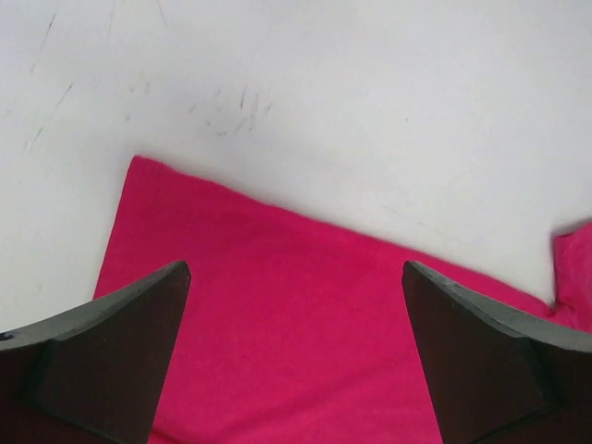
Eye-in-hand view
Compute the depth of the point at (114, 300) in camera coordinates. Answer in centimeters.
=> 9.9cm
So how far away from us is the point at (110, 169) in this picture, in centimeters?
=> 27.1cm
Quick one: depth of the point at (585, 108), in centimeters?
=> 30.9cm
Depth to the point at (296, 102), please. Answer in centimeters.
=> 28.0cm
